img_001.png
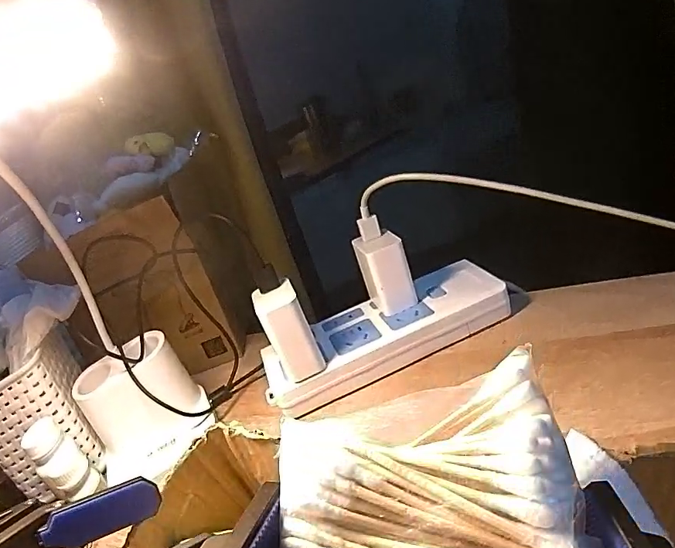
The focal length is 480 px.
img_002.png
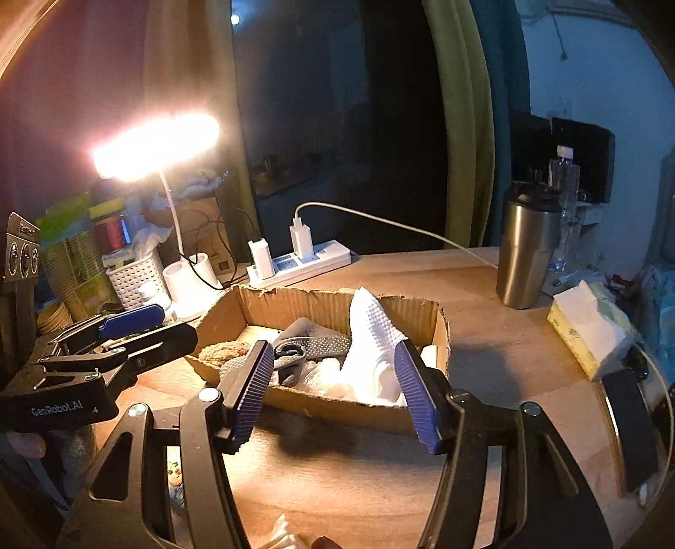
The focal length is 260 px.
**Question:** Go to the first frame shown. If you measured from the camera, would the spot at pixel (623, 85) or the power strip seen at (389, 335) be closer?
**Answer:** the power strip seen at (389, 335)

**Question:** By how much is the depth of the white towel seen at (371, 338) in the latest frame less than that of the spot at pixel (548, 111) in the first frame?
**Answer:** 42.6 cm

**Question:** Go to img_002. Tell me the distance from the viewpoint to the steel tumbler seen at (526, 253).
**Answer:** 26.6 cm

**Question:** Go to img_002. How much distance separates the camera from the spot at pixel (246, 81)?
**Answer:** 56.2 cm

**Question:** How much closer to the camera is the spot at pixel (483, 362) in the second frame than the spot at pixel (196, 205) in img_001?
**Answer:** 17.2 cm

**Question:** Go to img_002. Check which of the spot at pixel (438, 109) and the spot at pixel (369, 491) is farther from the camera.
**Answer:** the spot at pixel (438, 109)

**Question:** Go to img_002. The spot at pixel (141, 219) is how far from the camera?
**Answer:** 35.9 cm

